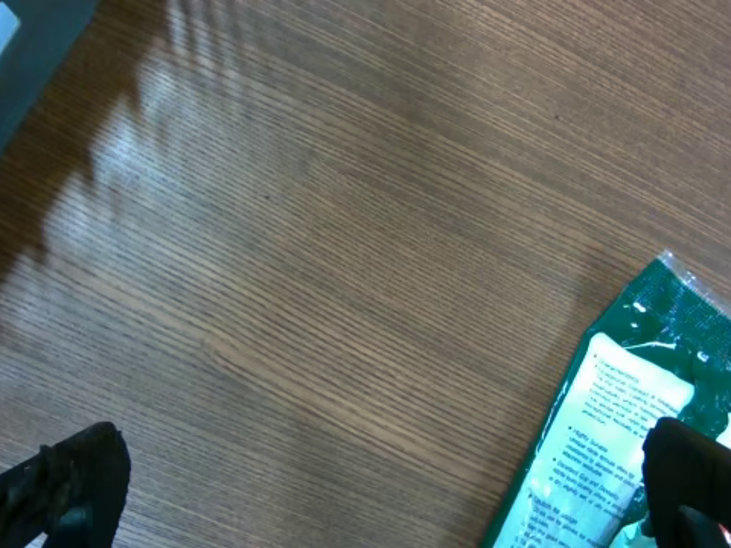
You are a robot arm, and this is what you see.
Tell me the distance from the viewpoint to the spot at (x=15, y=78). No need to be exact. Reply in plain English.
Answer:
Along the camera's viewing axis, the spot at (x=15, y=78) is 19cm out.
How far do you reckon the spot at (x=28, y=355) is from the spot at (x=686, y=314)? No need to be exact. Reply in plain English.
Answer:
Measured point to point, the spot at (x=28, y=355) and the spot at (x=686, y=314) are 29cm apart.
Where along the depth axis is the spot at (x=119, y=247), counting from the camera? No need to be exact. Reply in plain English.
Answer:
Judging by eye, the spot at (x=119, y=247) is 21cm from the camera.
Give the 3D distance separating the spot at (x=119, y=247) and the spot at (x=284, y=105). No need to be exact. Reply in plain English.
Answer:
A string stretched from the spot at (x=119, y=247) to the spot at (x=284, y=105) would measure 9cm.
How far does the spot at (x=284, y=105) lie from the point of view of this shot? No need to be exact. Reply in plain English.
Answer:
The spot at (x=284, y=105) has a depth from the camera of 22cm.
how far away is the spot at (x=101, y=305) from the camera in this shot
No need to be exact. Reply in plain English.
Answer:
From the lens, the spot at (x=101, y=305) is about 21cm away.
